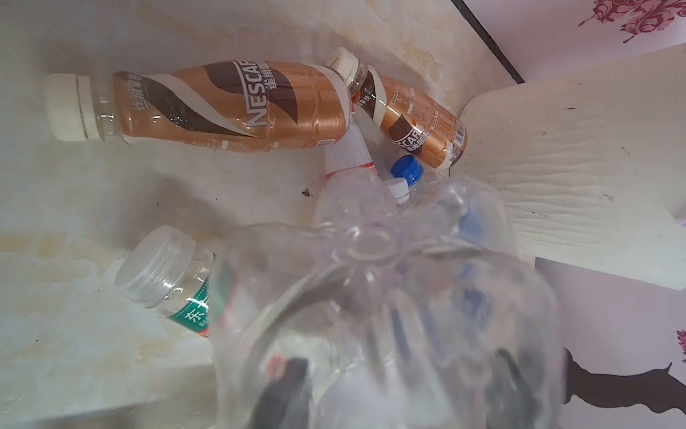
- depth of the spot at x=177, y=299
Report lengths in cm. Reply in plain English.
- Approximately 20.7 centimeters.
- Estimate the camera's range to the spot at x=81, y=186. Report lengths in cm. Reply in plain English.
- About 21.6 centimeters.
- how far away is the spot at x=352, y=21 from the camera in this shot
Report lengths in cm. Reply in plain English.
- Around 32.1 centimeters.
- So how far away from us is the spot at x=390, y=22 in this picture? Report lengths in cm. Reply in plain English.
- 35.3 centimeters.
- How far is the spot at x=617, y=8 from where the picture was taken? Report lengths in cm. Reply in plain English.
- 42.1 centimeters from the camera.
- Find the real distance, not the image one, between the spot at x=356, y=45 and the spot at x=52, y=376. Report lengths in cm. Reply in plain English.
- Approximately 31.3 centimeters.
